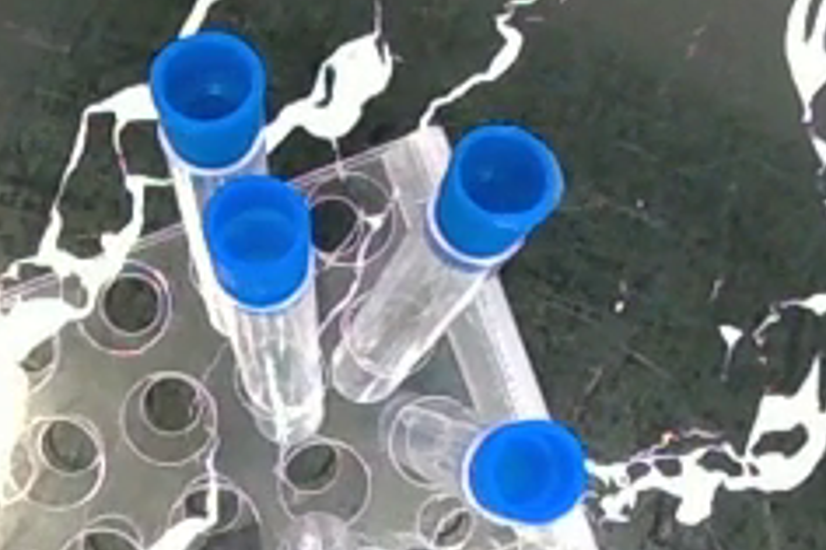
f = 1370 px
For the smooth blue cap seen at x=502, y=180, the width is 1.8 centimetres.
